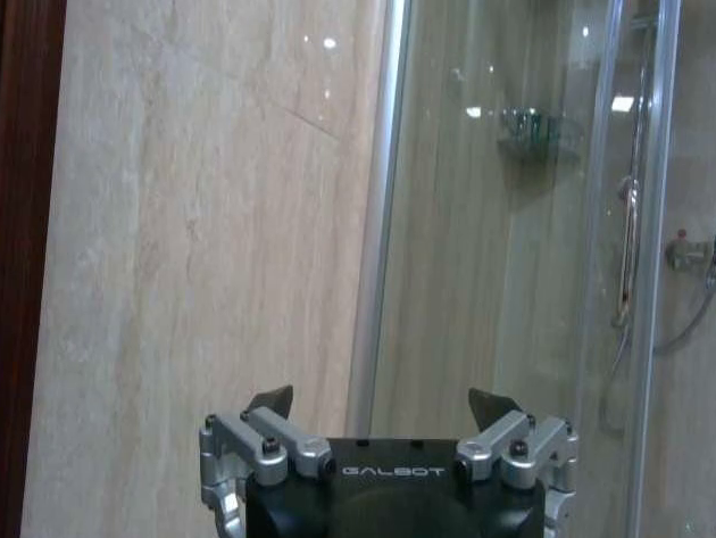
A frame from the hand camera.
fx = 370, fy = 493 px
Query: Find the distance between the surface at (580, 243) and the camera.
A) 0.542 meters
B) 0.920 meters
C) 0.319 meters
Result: A
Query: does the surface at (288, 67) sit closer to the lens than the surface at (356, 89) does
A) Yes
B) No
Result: A
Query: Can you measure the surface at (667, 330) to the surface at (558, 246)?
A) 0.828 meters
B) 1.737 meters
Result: A
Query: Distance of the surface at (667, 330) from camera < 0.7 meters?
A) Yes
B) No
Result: B
